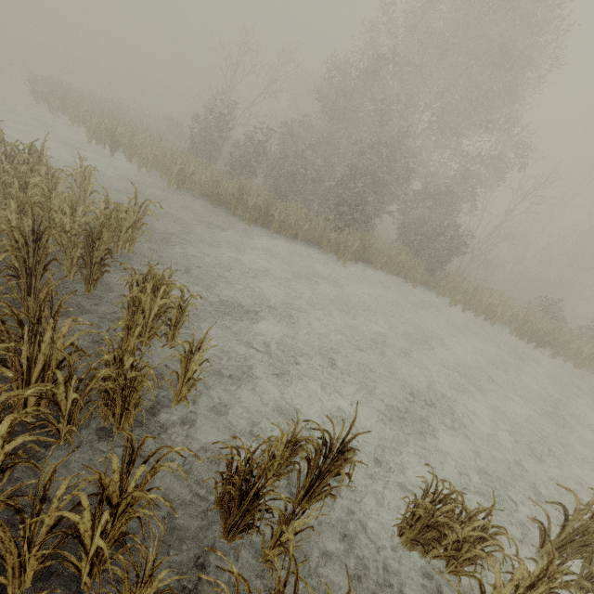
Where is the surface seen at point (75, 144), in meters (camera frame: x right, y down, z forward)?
(-12.72, -8.77, 17.06)

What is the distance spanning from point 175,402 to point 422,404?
6.25 metres

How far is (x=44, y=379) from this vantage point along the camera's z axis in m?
3.61

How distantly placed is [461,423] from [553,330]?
1467 centimetres

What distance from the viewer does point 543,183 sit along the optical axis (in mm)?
20984

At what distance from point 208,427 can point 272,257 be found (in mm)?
9331

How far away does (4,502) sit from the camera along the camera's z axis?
197 centimetres

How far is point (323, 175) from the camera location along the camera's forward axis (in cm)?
2219

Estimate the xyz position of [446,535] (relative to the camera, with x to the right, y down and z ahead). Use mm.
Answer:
(2036, 3247, 4035)

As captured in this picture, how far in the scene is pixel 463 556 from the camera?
402cm

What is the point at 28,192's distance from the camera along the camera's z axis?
6.47 metres

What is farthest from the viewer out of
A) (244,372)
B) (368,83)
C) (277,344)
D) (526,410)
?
(368,83)

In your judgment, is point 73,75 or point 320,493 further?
point 73,75

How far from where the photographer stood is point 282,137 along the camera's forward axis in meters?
25.8

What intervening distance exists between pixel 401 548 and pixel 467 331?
529 inches

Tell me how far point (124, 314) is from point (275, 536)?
3.59 metres

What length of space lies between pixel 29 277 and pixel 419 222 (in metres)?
22.2

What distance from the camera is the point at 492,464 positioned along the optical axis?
6832mm

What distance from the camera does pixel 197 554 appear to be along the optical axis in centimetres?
331

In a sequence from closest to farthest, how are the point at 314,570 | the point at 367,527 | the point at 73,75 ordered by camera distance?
the point at 314,570 < the point at 367,527 < the point at 73,75

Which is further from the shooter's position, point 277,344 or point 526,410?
point 526,410

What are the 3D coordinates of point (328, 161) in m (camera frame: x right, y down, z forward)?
(2.49, -10.89, 23.80)
